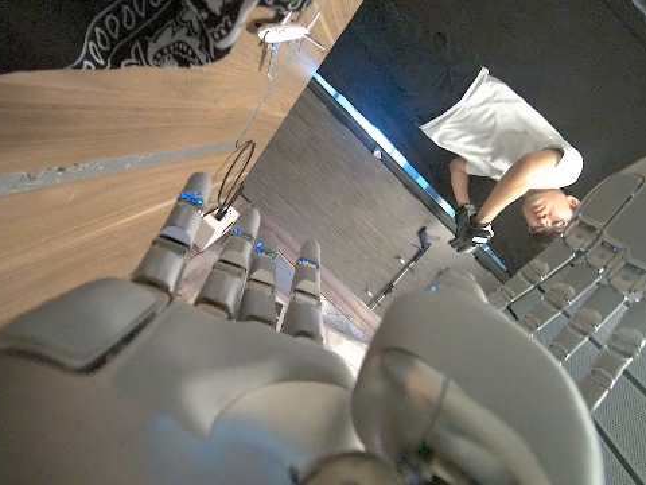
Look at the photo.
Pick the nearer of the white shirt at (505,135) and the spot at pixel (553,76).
The white shirt at (505,135)
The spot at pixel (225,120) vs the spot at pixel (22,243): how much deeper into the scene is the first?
20.9 cm
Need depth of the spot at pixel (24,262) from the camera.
26.2 cm
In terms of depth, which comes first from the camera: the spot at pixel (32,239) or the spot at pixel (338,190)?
The spot at pixel (32,239)
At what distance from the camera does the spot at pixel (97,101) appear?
22.3 cm
